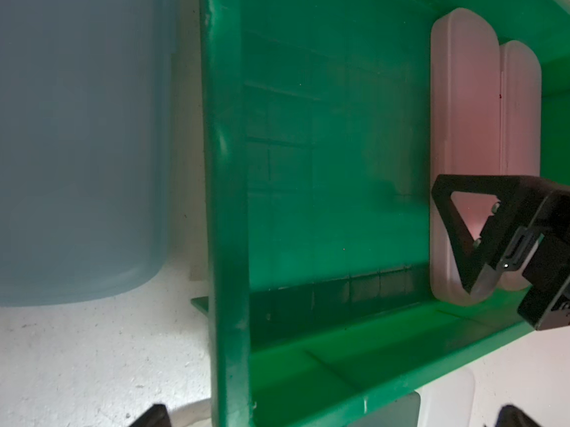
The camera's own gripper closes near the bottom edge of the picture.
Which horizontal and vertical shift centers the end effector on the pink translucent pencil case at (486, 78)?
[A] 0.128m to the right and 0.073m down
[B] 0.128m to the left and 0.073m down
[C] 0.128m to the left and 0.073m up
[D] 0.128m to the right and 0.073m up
[D]
